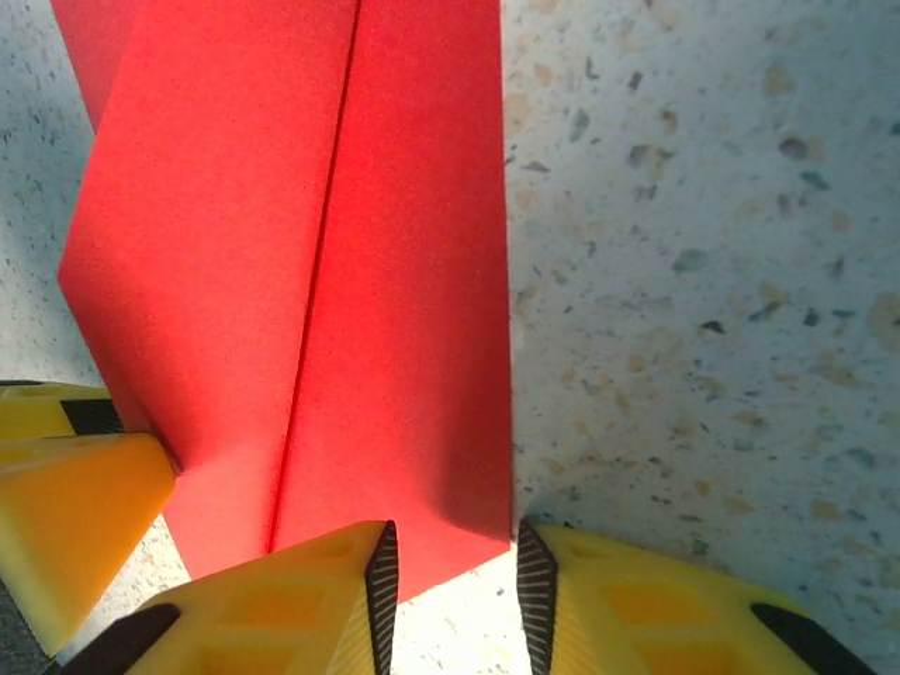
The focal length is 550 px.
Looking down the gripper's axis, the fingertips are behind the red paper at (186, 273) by 45 mm.
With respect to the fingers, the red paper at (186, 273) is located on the left.
